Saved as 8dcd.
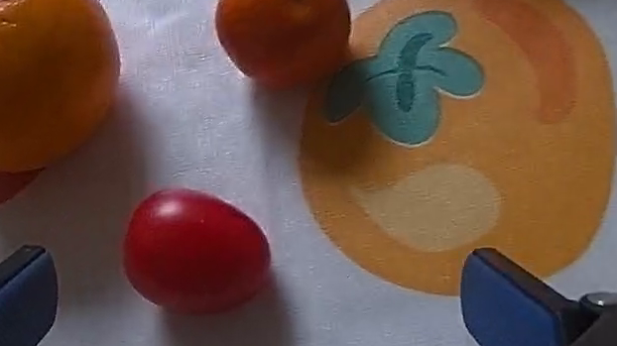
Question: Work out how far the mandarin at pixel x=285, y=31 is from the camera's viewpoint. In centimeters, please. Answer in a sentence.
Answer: The z-distance from the camera to the mandarin at pixel x=285, y=31 is 19.6 cm.

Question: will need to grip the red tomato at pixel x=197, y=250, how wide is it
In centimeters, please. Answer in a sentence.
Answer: The width across the red tomato at pixel x=197, y=250 works out to 3.6 cm.

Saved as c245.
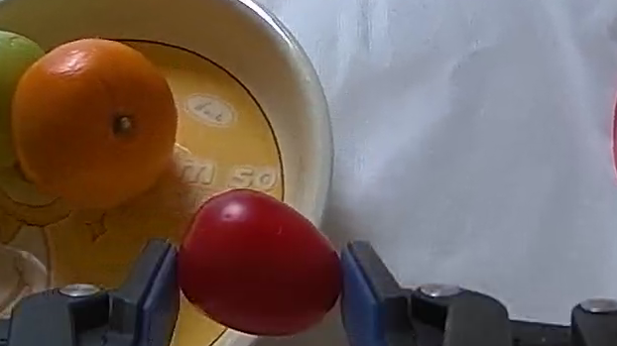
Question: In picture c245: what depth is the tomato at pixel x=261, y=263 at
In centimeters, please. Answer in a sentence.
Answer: Looking through the camera, the tomato at pixel x=261, y=263 is about 13.3 cm away.

